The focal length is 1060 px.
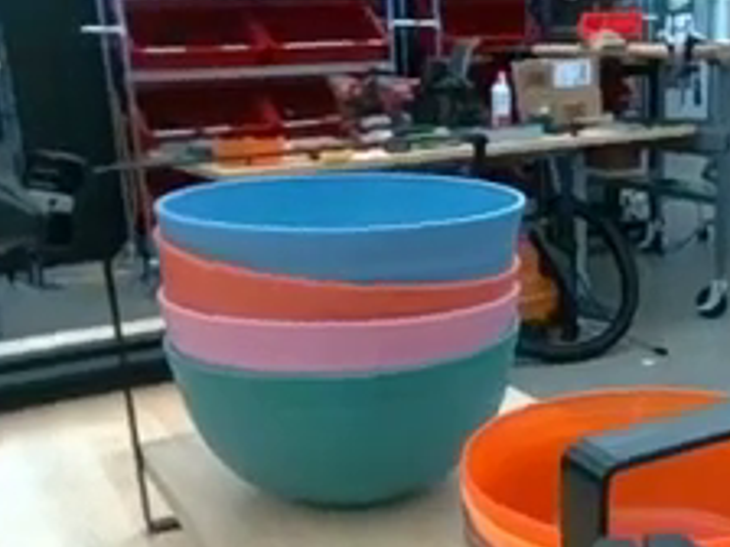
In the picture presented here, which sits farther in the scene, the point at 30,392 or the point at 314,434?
the point at 30,392

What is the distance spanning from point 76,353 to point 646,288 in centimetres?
340.9

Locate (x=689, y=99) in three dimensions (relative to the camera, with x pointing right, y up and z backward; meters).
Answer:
(1.177, 0.632, -3.775)

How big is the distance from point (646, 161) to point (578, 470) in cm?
403.0

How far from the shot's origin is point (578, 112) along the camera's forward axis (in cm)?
366.2

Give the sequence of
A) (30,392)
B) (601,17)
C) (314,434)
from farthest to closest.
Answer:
(601,17)
(30,392)
(314,434)

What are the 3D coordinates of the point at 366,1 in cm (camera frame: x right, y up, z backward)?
(3.0, 111.8, -458.5)

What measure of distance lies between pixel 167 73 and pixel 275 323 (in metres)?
4.031

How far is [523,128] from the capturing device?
11.680 feet

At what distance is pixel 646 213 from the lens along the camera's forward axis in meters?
4.375

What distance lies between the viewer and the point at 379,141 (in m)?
3.365

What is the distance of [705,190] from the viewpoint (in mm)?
3807

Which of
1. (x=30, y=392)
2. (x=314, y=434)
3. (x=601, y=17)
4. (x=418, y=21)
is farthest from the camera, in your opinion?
(x=418, y=21)

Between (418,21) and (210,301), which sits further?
(418,21)

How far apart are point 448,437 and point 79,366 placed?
419mm

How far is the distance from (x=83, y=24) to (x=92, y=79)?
8.29 inches

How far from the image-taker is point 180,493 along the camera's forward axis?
1.567 feet

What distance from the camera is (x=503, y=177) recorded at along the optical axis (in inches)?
137.44

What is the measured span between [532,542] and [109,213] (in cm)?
46.8

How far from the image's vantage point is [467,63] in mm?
3632

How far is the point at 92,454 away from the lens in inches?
25.81

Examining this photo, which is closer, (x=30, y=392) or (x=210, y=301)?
(x=210, y=301)

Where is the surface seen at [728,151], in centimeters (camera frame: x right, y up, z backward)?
(126.1, 42.7, -357.7)
